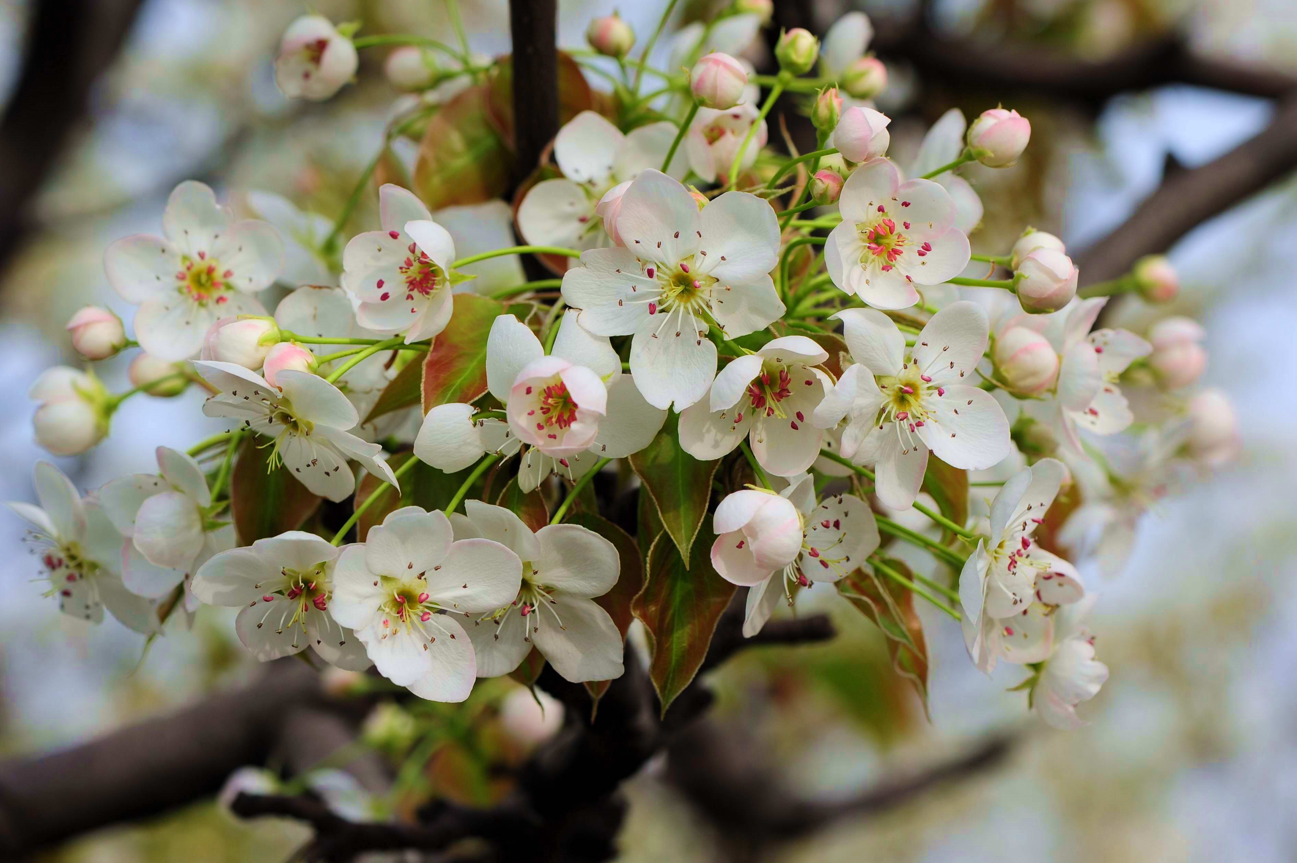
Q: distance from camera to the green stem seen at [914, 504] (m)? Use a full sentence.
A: In this image, the depth of the green stem seen at [914, 504] is roughly 0.189 meters.
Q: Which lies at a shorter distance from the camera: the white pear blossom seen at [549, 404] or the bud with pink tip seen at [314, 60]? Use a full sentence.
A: The white pear blossom seen at [549, 404] and the bud with pink tip seen at [314, 60] differ in depth, and the closer of them is the white pear blossom.
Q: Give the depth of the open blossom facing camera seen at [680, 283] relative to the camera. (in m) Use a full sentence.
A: The open blossom facing camera seen at [680, 283] sits 0.174 meters from the camera.
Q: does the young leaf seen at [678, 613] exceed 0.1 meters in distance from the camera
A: Yes
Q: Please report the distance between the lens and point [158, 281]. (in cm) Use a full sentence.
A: In camera coordinates, point [158, 281] has a depth of 20.9 centimeters.
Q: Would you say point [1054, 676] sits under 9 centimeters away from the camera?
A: No
